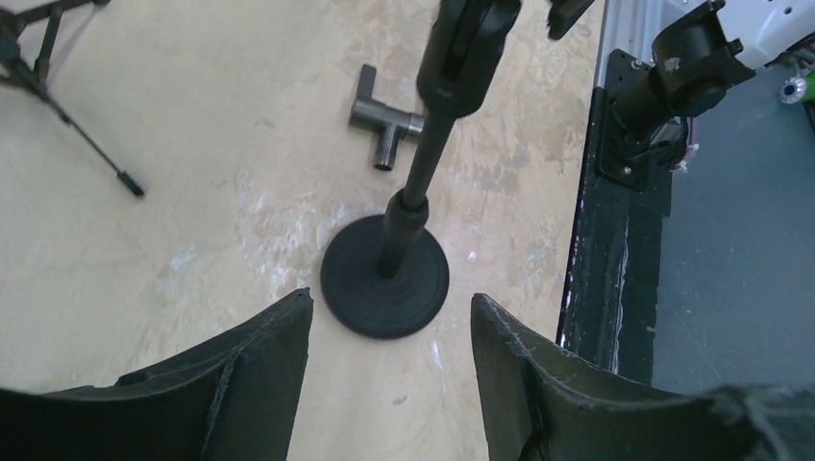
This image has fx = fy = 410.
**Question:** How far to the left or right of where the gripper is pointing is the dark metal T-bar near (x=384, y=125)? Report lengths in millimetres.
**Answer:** 19 mm left.

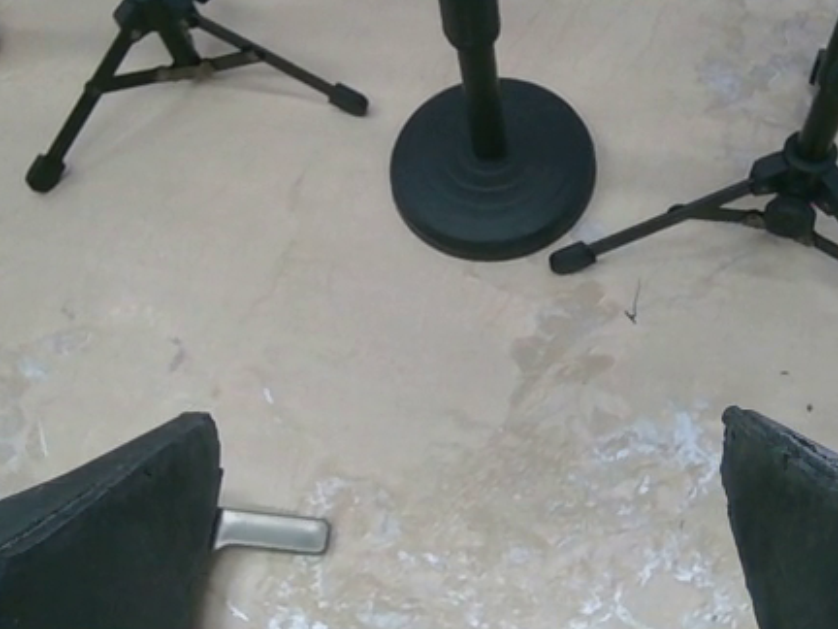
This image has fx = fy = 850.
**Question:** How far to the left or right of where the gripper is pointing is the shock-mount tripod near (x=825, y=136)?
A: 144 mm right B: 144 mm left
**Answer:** A

